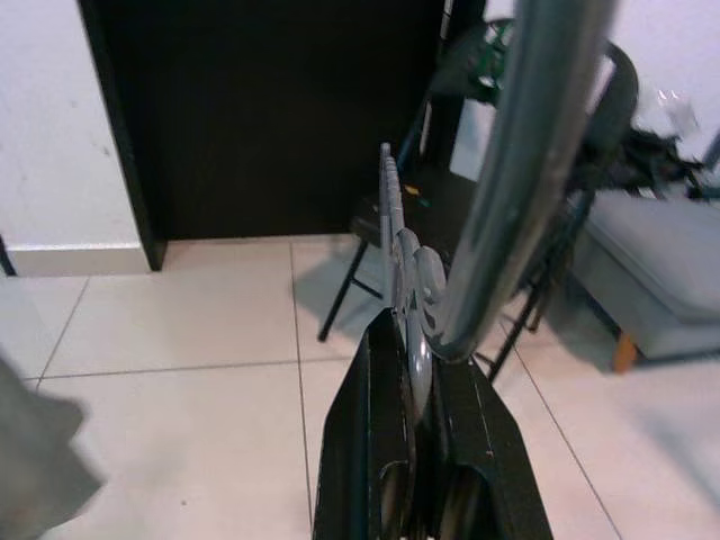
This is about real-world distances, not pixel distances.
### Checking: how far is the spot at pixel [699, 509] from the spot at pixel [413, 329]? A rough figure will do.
991 mm

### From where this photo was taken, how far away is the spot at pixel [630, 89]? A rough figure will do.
765 mm

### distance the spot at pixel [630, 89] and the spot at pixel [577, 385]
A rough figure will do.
588 mm

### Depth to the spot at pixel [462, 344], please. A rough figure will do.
69 mm

